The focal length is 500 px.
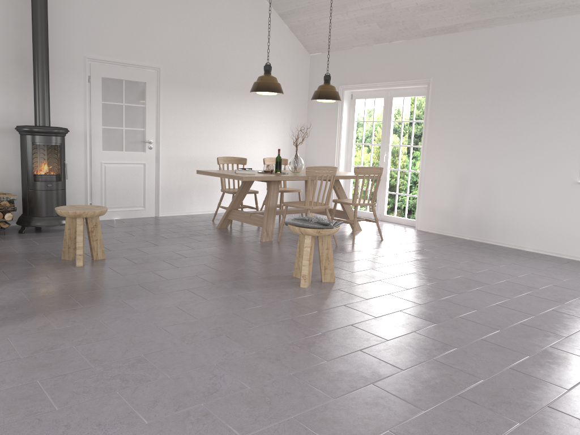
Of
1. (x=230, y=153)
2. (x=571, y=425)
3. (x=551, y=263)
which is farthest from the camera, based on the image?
(x=230, y=153)

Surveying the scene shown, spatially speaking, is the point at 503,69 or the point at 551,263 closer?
the point at 551,263

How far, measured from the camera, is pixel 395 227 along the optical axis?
23.7 feet

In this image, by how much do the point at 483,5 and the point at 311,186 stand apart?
309 cm

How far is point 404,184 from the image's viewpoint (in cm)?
751

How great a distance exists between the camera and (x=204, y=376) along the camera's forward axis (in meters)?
2.42

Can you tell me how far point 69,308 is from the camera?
3.27m

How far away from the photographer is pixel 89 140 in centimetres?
646

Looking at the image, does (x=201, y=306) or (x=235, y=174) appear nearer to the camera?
(x=201, y=306)

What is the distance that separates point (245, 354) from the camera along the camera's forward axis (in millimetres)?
2693

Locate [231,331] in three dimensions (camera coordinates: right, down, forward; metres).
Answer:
(-0.35, 0.68, 3.01)

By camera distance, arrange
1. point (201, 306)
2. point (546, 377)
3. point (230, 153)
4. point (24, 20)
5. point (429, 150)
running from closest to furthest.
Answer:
point (546, 377)
point (201, 306)
point (24, 20)
point (429, 150)
point (230, 153)

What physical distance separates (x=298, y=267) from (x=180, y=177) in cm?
364

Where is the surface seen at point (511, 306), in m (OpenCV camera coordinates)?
(1.66, 0.66, 3.76)

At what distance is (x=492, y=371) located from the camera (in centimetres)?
262

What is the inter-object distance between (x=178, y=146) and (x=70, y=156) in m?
1.51

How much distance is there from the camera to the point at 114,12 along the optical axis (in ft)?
21.0

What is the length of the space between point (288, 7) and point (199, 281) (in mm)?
5339

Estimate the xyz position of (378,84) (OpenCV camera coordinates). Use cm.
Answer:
(132, -200, 752)

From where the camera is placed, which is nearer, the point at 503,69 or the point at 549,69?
the point at 549,69

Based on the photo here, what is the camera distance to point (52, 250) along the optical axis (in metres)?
4.83

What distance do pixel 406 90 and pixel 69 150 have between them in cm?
470

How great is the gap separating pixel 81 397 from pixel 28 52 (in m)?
5.04
